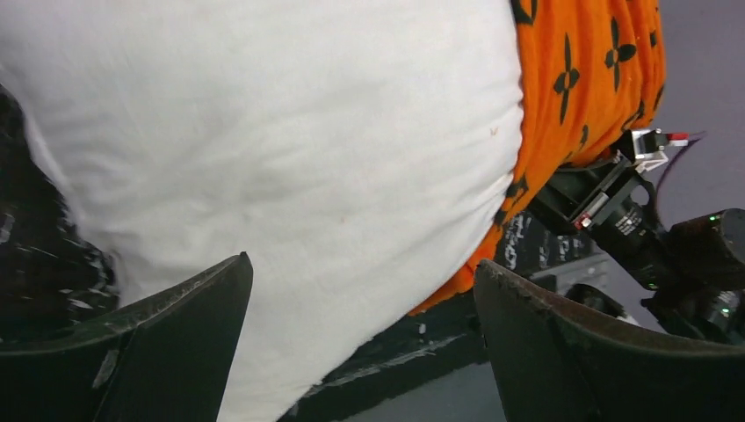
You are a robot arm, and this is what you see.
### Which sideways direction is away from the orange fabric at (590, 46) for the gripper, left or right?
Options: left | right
left

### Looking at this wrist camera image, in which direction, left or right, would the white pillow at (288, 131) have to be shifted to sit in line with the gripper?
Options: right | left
right

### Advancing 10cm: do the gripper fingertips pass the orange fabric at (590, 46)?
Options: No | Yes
No

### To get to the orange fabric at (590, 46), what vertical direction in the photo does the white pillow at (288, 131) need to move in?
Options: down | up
up

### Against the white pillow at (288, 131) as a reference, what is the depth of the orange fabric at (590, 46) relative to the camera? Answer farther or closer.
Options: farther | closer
farther

